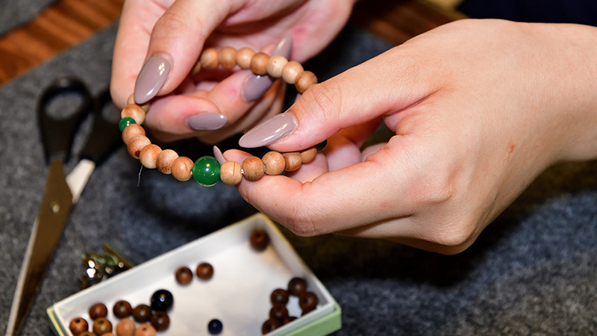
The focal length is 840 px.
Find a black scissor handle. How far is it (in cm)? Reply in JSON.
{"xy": [62, 125], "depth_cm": 35.8}
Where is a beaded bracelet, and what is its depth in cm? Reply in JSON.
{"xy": [210, 163], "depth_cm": 27.0}
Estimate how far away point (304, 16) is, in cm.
35.6
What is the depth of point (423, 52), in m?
0.270
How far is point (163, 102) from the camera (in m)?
0.312
